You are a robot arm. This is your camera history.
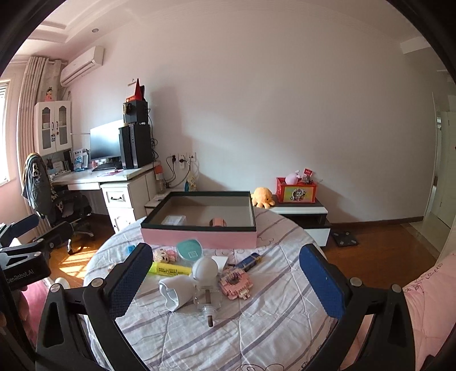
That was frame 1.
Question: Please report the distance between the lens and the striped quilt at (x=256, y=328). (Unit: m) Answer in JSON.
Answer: {"estimate_m": 0.193}

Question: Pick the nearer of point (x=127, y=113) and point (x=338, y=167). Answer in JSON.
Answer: {"estimate": "point (x=127, y=113)"}

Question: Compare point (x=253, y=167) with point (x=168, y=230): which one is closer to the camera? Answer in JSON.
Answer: {"estimate": "point (x=168, y=230)"}

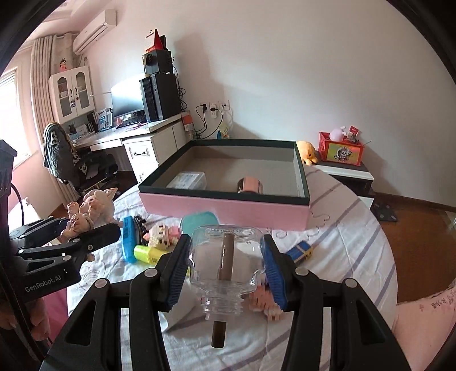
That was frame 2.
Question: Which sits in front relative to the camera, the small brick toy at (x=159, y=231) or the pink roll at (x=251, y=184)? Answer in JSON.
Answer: {"estimate": "small brick toy"}

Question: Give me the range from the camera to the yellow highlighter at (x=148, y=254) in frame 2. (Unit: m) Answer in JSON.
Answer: {"estimate_m": 0.201}

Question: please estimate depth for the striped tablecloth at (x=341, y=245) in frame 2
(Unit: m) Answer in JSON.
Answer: {"estimate_m": 0.194}

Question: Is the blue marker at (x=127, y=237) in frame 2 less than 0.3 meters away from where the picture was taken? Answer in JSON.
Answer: {"estimate": true}

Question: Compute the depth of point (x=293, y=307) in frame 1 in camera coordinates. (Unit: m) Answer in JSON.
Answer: {"estimate_m": 0.218}

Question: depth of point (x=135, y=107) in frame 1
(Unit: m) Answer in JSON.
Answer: {"estimate_m": 1.157}

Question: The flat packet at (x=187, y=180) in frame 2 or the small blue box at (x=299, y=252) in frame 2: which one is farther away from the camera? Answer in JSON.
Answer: {"estimate": "flat packet"}

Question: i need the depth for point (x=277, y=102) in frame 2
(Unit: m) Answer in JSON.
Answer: {"estimate_m": 1.126}

